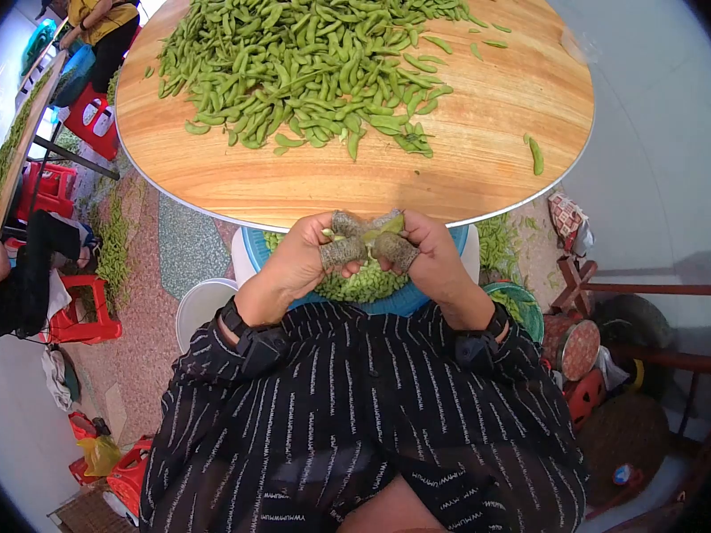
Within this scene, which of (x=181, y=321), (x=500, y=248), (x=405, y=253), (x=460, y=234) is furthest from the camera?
(x=500, y=248)

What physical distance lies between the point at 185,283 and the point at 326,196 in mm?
1068

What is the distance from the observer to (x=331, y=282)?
0.555 metres

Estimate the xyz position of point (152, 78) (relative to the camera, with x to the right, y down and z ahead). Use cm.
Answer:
(-40.3, -36.8, 32.7)

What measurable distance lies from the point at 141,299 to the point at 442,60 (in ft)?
5.032

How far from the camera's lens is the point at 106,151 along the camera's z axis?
1.117 meters

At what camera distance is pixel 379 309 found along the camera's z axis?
20.09 inches

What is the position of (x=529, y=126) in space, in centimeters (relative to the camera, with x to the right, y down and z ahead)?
(27.0, -21.3, 31.5)

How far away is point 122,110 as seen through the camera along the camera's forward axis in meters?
0.321

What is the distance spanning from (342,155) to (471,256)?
0.353 meters

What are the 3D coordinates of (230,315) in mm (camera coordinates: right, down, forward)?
(-133, 54, 268)

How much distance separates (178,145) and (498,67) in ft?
1.751

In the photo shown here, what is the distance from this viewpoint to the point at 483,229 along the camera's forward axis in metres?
1.043

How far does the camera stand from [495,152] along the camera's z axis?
1.033ft

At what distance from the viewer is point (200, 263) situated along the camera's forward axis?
106.5 cm

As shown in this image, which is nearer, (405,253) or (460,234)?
(405,253)

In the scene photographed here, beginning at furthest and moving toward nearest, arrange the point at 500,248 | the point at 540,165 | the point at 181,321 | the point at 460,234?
the point at 500,248 → the point at 181,321 → the point at 460,234 → the point at 540,165

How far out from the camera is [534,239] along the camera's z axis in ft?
3.506

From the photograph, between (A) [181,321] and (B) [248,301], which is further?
(A) [181,321]

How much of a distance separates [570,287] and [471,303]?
1161 millimetres

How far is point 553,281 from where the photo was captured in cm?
105.0

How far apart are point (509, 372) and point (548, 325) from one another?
925 mm
